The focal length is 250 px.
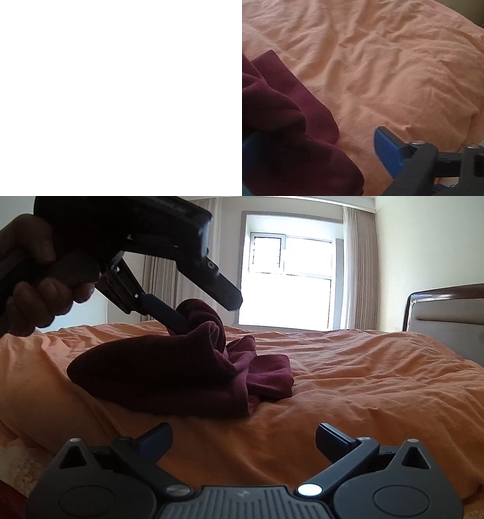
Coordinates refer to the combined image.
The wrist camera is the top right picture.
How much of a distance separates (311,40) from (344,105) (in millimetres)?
151

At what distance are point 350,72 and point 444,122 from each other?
0.159 metres

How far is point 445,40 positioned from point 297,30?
13.05 inches

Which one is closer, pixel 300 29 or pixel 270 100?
pixel 270 100

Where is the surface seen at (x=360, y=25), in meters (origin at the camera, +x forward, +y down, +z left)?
(0.518, -0.152, 0.004)

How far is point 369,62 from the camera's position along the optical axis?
40.8 cm

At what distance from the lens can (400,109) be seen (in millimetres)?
326

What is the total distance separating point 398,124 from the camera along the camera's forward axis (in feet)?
1.002

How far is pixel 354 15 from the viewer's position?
53.5 centimetres

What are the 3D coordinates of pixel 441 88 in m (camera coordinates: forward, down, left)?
(0.393, -0.013, -0.128)

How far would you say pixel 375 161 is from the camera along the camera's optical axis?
10.04 inches

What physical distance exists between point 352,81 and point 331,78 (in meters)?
0.031

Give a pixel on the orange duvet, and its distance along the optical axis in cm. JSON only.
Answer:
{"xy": [348, 27], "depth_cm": 49.8}

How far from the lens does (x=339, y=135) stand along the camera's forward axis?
260mm

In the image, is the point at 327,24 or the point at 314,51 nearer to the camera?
the point at 314,51

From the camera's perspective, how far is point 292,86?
0.818 ft

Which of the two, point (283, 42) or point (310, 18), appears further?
point (310, 18)

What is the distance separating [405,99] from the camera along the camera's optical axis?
1.121 feet
